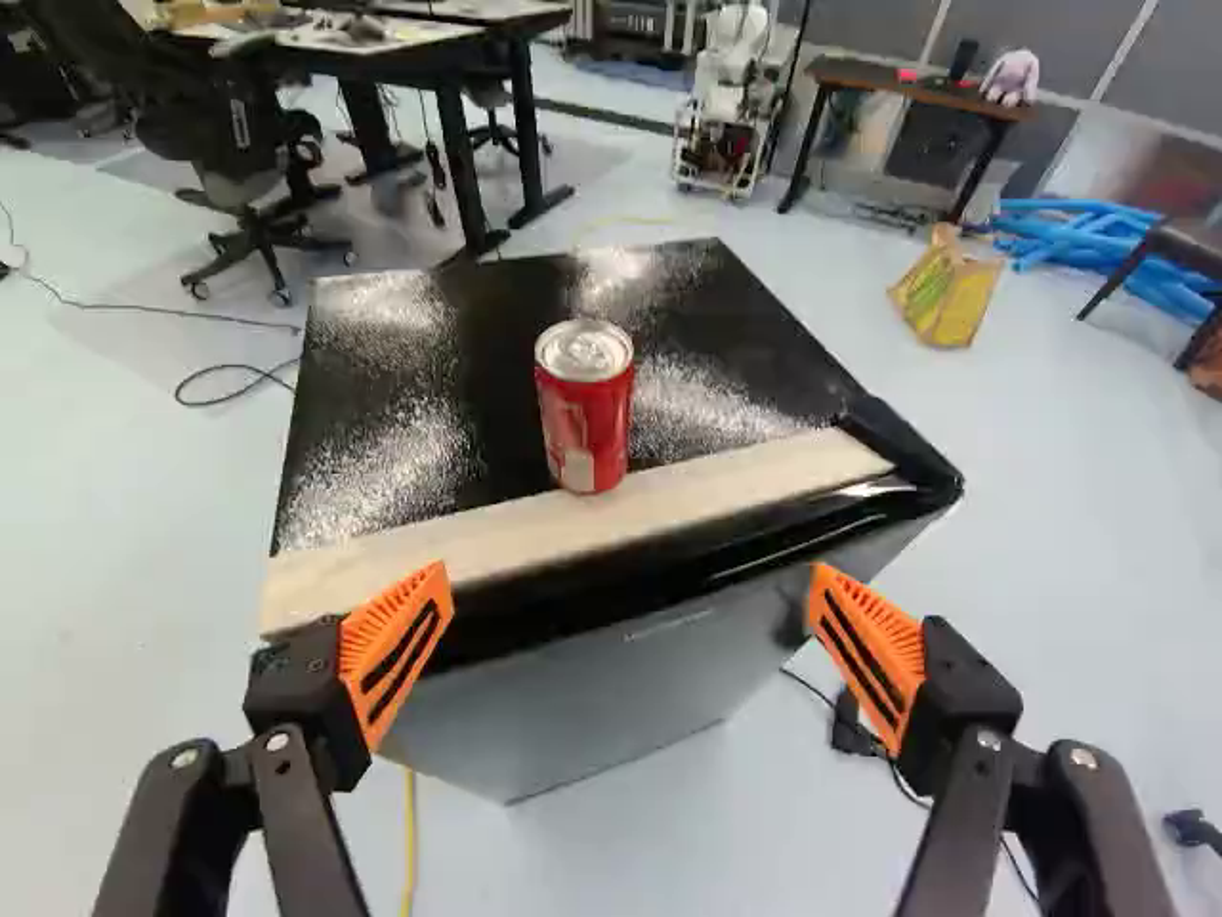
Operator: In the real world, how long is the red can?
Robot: approximately 11.0 cm
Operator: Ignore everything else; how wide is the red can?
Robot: approximately 5.1 cm
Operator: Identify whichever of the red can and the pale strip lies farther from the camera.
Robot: the pale strip
